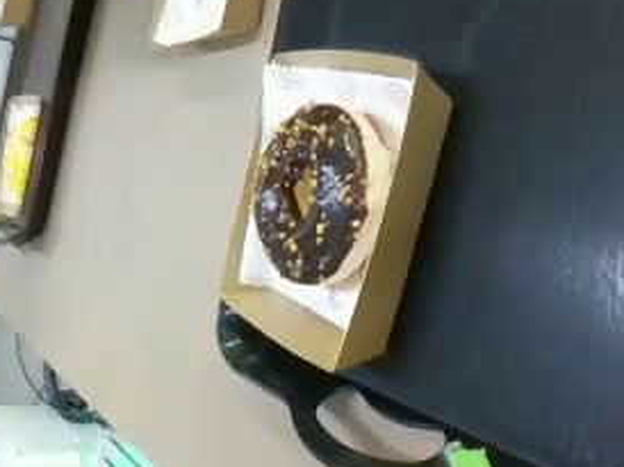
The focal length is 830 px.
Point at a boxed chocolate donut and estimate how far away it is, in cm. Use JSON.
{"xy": [354, 121], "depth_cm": 39.2}
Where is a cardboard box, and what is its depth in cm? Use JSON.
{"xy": [333, 347], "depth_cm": 37.4}
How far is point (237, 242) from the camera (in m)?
0.471
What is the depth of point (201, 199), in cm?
60.2
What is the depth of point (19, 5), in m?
0.595
